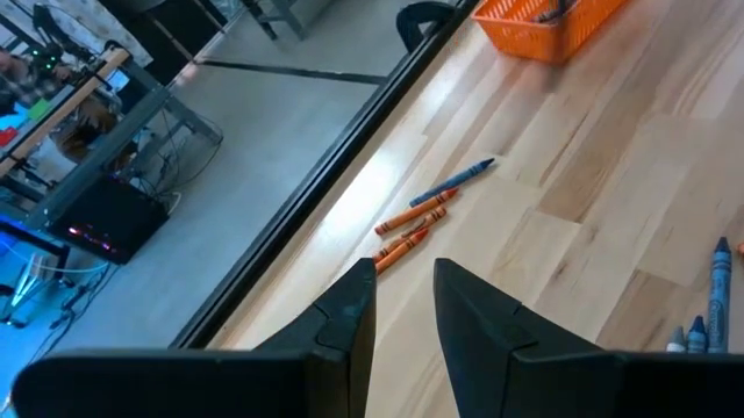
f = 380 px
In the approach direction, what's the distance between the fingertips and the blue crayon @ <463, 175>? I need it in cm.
25.9 centimetres
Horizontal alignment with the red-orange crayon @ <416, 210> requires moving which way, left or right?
right
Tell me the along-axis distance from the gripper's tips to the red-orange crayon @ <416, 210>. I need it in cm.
25.1 centimetres
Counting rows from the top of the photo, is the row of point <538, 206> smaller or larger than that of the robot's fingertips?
smaller
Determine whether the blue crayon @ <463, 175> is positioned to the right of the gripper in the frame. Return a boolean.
true
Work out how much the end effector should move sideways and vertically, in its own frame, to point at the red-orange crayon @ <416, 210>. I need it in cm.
3.0 centimetres right; 6.9 centimetres down
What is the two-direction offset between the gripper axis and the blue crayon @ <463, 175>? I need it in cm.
7.5 centimetres right; 3.6 centimetres down
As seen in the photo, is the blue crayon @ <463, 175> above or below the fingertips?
above
